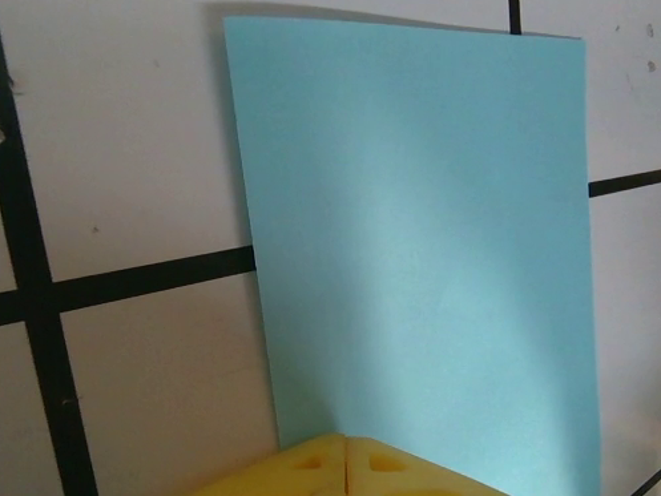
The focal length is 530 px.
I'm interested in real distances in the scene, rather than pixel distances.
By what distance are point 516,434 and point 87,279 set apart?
10.3cm

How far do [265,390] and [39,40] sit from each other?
0.058 meters

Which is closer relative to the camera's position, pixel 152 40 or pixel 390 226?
pixel 152 40

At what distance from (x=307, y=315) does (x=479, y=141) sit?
5.3 cm

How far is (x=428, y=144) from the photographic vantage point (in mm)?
102

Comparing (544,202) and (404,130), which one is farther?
(544,202)

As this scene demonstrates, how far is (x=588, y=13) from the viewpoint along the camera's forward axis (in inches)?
5.19

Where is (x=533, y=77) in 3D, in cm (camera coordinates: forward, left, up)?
(12.0, -4.6, 3.9)

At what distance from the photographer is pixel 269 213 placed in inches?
3.27

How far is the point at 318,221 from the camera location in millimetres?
89

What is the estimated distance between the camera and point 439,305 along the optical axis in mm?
107

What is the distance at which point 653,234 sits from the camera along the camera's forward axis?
159 mm

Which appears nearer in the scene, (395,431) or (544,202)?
(395,431)

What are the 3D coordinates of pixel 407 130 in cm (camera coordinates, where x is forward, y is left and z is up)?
(9.9, -1.4, 2.2)

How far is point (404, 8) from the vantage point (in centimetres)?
9.7

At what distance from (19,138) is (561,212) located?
0.116 m

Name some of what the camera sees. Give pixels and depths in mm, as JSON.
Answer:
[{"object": "paper", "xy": [420, 245], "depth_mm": 102}]

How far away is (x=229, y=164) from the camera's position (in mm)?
79
